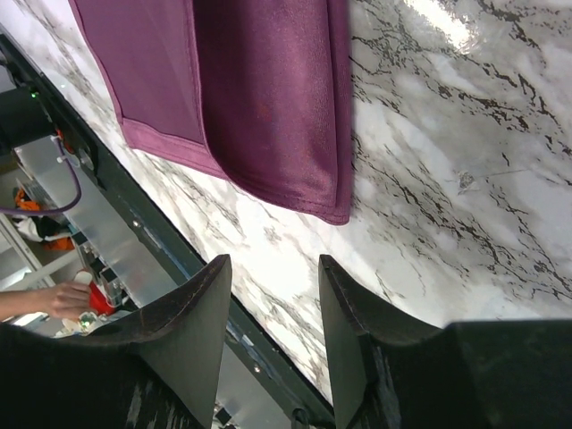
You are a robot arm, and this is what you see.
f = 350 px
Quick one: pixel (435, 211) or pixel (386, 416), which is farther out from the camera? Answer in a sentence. It would be pixel (435, 211).
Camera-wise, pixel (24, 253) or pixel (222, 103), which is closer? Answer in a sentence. Pixel (222, 103) sits closer.
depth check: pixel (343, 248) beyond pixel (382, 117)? Yes.
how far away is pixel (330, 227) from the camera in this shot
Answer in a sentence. Its depth is about 0.197m.
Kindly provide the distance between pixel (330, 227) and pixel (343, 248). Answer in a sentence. That's roughly 0.015m.
